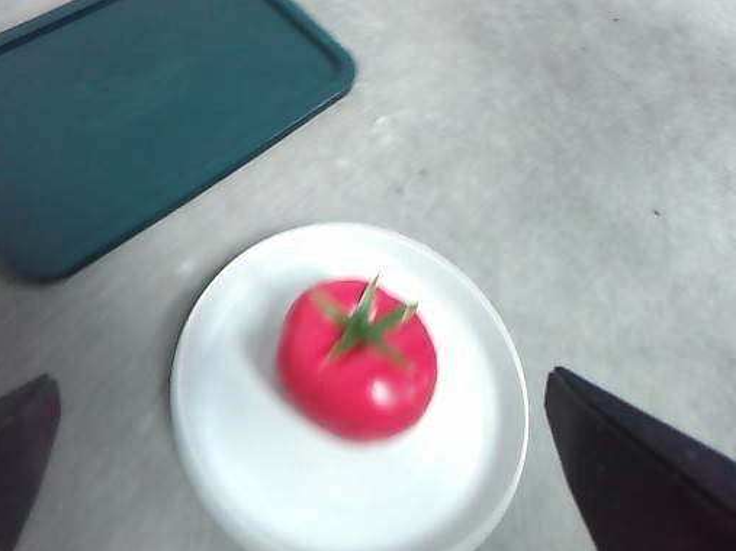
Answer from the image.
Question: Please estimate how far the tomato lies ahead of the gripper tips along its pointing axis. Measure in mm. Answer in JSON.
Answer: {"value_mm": 156}

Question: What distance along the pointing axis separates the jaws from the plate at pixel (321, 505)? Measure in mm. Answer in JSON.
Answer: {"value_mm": 153}

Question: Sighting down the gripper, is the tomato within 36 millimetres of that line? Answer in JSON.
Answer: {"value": false}

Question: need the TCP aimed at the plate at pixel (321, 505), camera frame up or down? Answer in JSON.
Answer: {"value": "down"}

